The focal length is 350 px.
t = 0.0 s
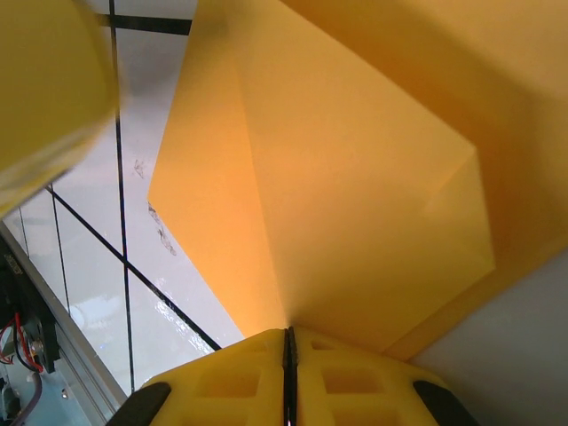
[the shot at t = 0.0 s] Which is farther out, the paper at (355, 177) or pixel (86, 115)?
The paper at (355, 177).
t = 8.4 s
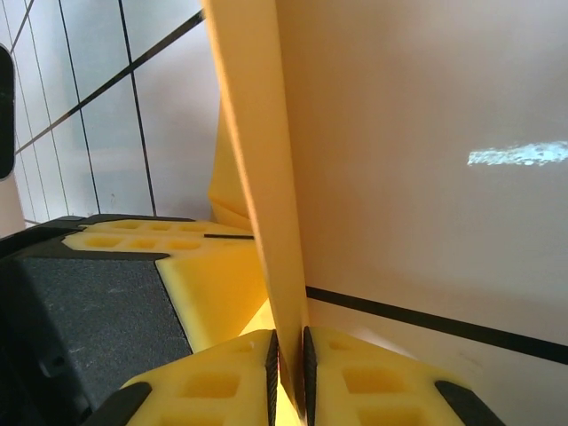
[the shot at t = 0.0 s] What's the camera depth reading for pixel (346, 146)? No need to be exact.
About 3 inches.
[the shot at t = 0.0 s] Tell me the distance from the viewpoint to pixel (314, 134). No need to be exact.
About 3 inches.
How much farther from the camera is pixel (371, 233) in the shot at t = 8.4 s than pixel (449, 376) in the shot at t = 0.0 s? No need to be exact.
1 inch.
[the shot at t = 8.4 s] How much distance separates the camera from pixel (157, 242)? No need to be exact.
About 4 inches.
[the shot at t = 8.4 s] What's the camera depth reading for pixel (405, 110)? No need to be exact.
About 3 inches.
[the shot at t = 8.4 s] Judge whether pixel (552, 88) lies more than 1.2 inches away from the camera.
Yes.
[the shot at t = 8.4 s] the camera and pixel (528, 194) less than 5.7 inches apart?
Yes.
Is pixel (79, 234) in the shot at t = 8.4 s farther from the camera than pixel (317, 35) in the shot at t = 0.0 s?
Yes.
